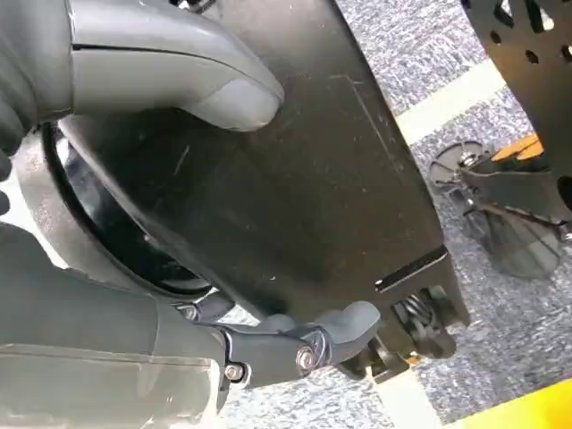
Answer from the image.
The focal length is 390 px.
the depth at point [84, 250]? 11.9 centimetres.
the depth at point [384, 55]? 56.1 centimetres.
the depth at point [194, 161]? 10.7 centimetres.
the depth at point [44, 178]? 11.6 centimetres.
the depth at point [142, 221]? 11.4 centimetres.
